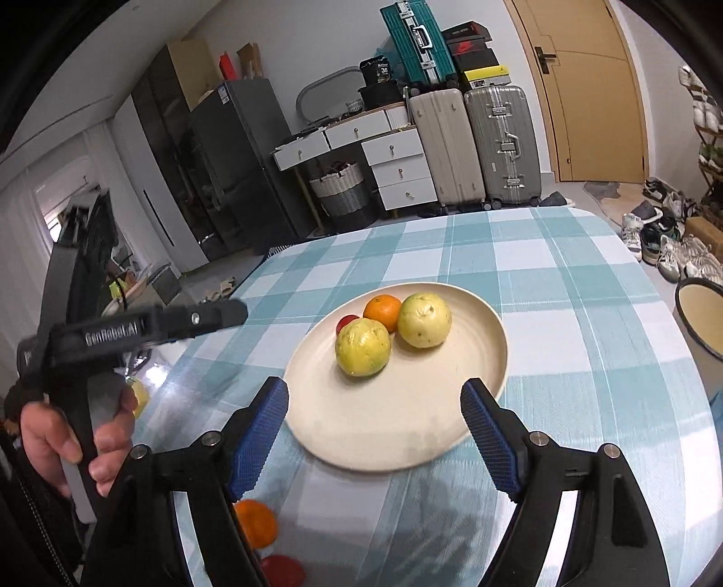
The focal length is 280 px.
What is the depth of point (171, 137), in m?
1.64
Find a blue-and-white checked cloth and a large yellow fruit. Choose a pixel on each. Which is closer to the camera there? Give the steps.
Blue-and-white checked cloth: pixel (603, 367), depth ≈ 16.5 cm
Large yellow fruit: pixel (425, 316), depth ≈ 21.9 cm
Depths: 16.5 < 21.9
Closer: blue-and-white checked cloth
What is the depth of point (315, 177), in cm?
184.4
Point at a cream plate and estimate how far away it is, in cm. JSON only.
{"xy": [400, 416], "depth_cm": 20.4}
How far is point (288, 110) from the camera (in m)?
1.73
